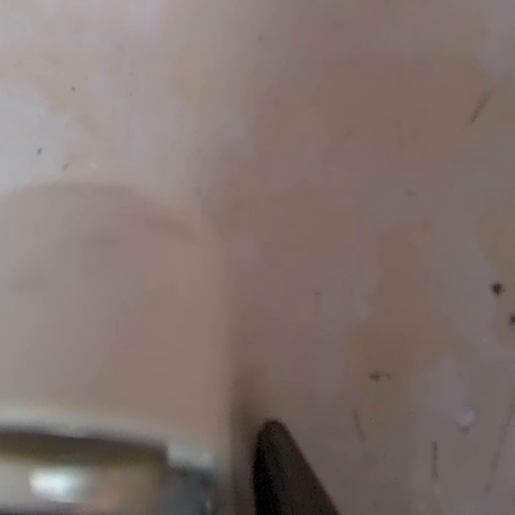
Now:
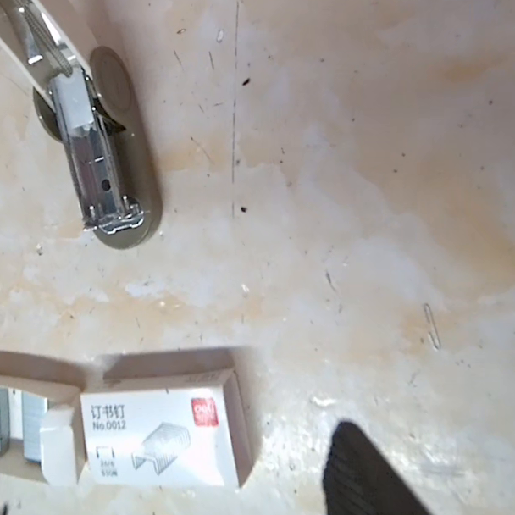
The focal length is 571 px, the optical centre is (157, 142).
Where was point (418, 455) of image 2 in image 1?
out of view
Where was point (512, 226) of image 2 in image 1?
out of view
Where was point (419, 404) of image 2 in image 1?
out of view
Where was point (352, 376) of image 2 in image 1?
out of view
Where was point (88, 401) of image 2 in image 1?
out of view
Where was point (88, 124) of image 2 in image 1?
out of view
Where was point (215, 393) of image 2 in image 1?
out of view
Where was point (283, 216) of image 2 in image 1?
out of view
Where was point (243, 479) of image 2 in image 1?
out of view
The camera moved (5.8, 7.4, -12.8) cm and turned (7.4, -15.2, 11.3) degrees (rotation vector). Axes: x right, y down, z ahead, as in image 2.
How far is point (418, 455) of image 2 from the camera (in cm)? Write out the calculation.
Match in image 1: out of view, so can't triangulate
Depth by eye ≈ 17.1 cm
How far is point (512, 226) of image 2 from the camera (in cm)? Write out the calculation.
Match in image 1: out of view, so can't triangulate
Depth by eye ≈ 16.1 cm
